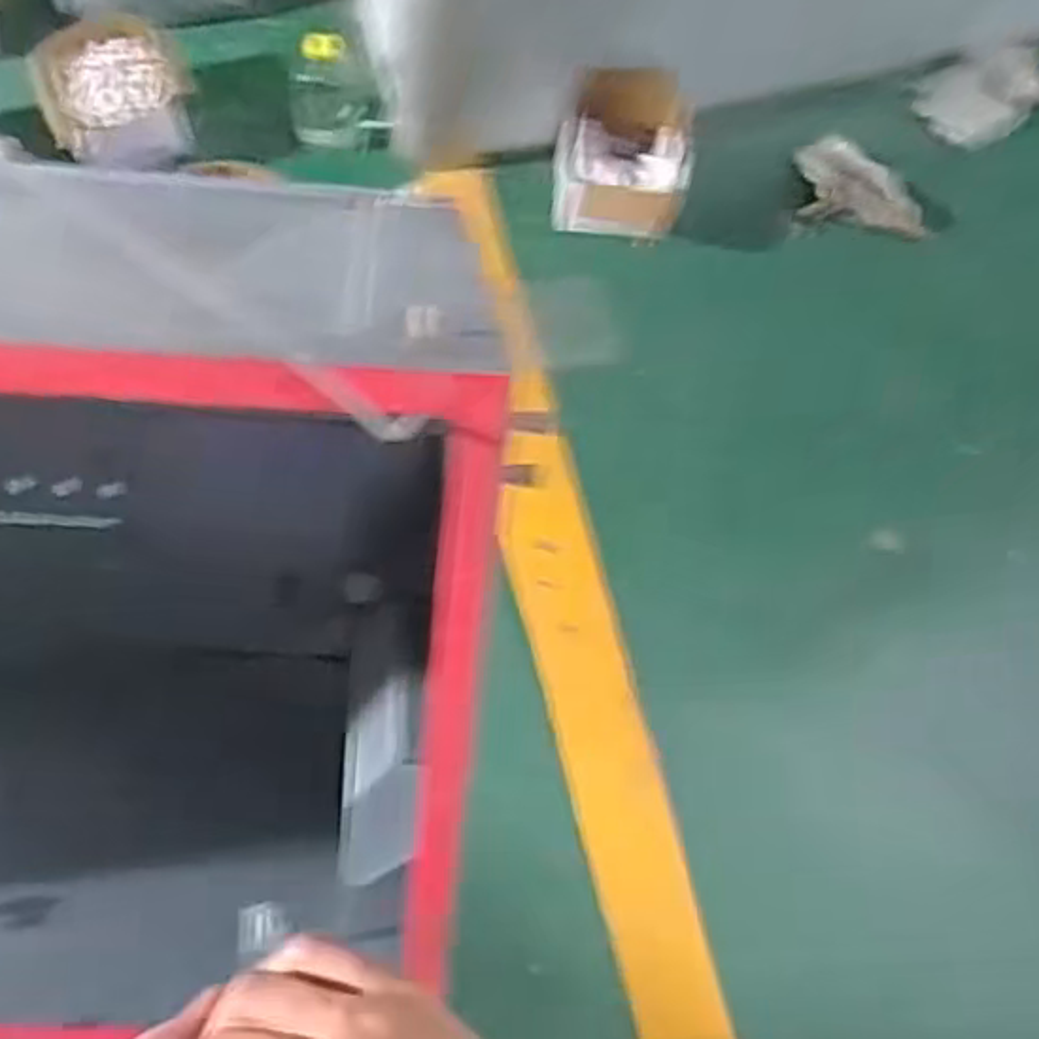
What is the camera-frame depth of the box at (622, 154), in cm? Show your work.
Edge pixels: (626, 68), (626, 238)
Real size parallel to the image plane: about 21.5 cm
Size in the image = 238 - 68 = 170 px
Focal length: about 1140 px
Depth = focal length * real size / size in the image = 1140 * 21.5 / 170 = 144.2 cm
